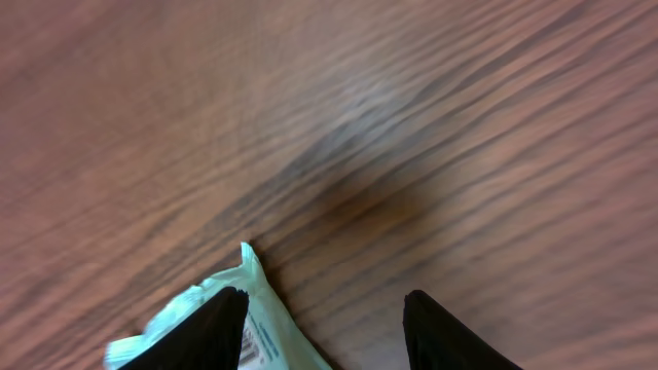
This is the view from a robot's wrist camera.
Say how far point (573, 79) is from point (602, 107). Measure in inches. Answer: About 0.6 in
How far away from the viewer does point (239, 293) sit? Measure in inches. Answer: About 3.6 in
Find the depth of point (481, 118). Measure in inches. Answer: About 5.2 in
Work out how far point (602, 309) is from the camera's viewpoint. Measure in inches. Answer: About 5.1 in
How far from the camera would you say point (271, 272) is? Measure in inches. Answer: About 5.6 in
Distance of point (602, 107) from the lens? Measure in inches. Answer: About 5.0 in
